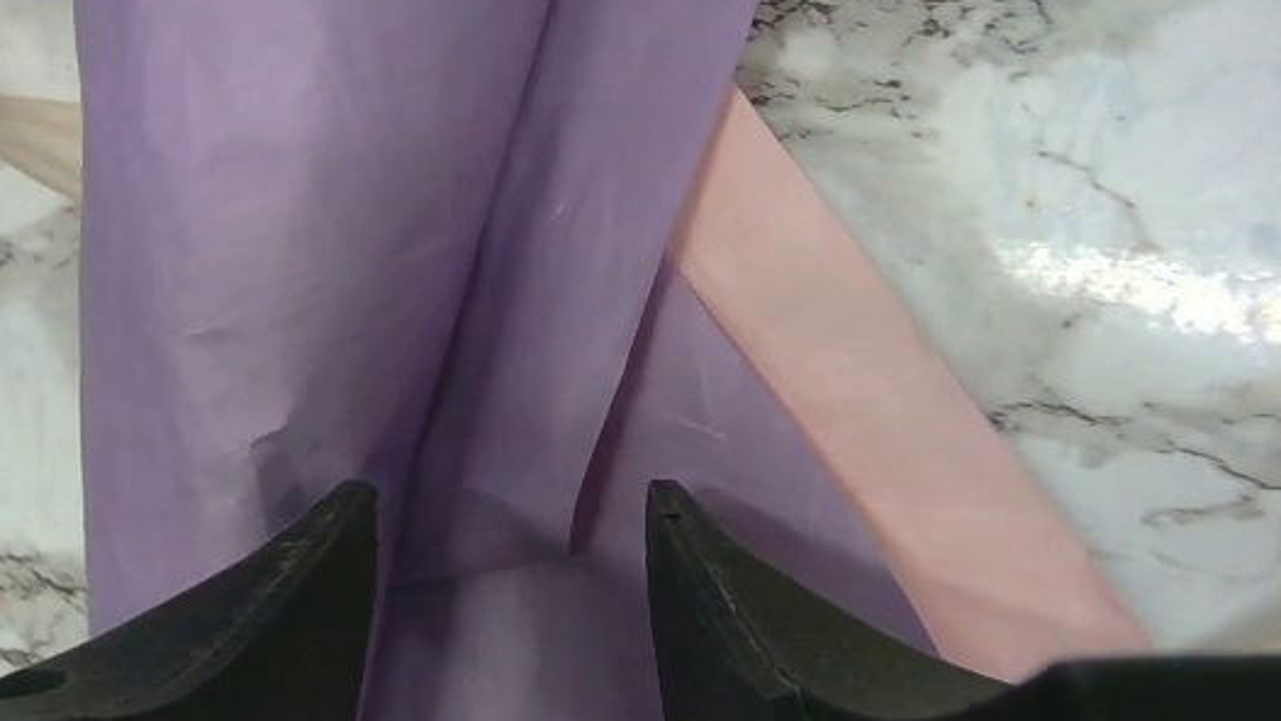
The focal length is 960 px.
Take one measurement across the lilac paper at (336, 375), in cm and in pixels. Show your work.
Actual size ~ 10.7 cm
Opposite edges: (83, 382), (743, 365)
Size in pixels = sqrt((743 - 83)**2 + (382 - 365)**2) = 660 px
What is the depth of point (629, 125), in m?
0.162
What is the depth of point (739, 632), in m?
0.087
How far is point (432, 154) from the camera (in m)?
0.142
